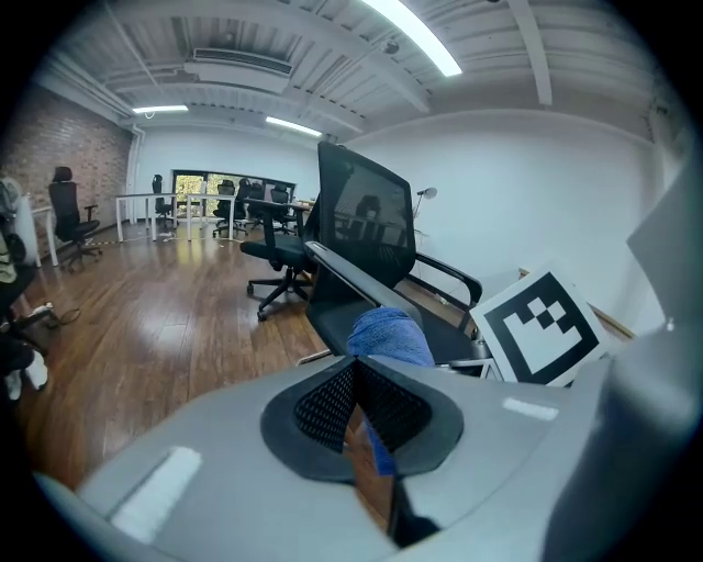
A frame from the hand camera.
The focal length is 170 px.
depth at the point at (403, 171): 2.47 m
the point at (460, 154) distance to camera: 1.69 m
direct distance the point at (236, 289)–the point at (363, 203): 1.29 m
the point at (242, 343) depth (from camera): 0.79 m
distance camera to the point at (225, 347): 0.72 m
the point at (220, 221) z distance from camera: 3.25 m
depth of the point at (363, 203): 0.54 m
